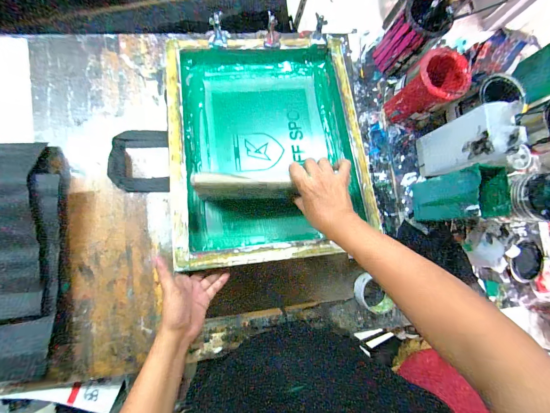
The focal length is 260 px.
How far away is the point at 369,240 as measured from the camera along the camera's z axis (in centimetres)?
40.1

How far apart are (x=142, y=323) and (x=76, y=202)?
0.30 metres

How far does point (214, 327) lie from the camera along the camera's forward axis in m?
0.58

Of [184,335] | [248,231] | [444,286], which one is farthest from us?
[248,231]

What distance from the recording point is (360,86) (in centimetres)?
68.2

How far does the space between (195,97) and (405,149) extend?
52.2cm

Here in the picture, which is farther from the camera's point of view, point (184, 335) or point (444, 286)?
point (184, 335)

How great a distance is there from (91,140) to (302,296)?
59.3 centimetres

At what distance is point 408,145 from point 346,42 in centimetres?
31.4

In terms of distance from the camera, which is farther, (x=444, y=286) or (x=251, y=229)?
(x=251, y=229)

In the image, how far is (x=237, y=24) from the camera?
1.21m

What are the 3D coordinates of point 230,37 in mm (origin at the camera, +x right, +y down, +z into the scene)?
(-109, -414, 645)

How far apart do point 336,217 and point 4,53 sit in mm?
1451

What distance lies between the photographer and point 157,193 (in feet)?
1.96

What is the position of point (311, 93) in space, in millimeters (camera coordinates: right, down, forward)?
(90, -273, 639)

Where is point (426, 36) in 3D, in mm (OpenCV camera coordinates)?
(342, -385, 596)

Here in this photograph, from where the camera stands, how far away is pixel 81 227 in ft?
1.85

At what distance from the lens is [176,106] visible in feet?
1.77

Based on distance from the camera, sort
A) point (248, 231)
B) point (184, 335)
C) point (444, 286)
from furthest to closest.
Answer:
point (248, 231)
point (184, 335)
point (444, 286)

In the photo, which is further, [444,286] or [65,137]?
[65,137]

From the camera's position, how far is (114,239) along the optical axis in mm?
572

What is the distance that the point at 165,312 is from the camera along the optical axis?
0.39 meters

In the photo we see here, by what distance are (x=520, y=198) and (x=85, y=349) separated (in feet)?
3.13
